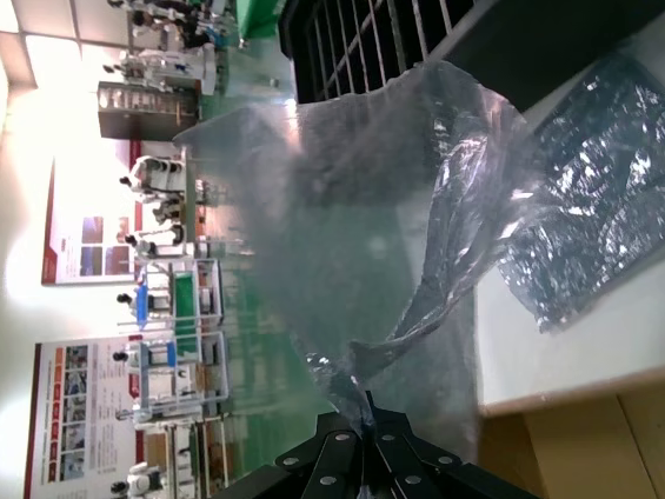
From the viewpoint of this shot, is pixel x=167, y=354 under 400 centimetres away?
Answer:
No
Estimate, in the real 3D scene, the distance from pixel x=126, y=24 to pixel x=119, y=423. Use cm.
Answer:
About 530 centimetres
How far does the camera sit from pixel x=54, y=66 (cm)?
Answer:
About 659 centimetres
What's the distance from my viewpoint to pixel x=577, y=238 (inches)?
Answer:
About 16 inches
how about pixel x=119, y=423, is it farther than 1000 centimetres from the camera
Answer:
No
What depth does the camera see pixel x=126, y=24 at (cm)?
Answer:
About 622 centimetres
